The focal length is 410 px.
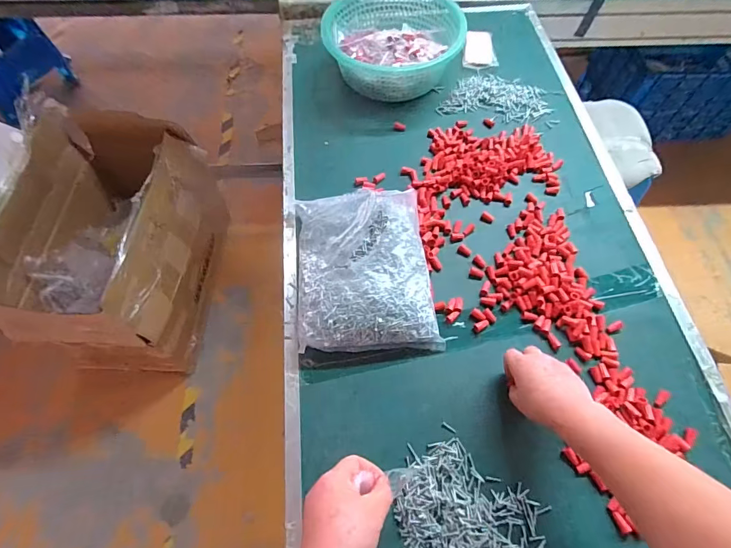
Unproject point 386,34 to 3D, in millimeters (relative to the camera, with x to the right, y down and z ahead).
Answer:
(41, -471, 800)

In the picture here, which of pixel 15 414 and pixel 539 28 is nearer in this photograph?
pixel 539 28

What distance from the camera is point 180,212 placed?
1150 millimetres

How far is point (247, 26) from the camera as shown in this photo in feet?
6.859

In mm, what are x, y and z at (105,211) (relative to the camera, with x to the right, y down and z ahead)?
(-884, -213, 1381)

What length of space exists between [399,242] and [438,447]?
289 millimetres

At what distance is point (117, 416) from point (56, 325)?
12.96 inches

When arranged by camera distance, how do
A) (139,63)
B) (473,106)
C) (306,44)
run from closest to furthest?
1. (473,106)
2. (306,44)
3. (139,63)

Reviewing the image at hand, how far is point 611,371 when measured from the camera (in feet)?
1.871

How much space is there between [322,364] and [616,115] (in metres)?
1.123

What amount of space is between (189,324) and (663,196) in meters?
2.060

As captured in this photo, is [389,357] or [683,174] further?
[683,174]

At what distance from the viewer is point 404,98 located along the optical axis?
0.801m

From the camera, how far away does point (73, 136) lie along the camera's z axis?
4.107 ft

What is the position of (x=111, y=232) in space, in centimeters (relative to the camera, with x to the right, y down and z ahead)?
(-85.8, -14.1, 137.6)

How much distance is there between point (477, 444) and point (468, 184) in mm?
427

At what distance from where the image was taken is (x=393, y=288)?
1.897 ft

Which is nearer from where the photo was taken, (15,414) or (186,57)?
(15,414)

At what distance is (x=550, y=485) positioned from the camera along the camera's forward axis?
19.88 inches

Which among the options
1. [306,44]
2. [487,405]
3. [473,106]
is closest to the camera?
[487,405]

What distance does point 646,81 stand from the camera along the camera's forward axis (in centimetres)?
157.8

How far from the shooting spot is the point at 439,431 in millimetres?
539

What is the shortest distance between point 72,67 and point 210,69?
624 mm
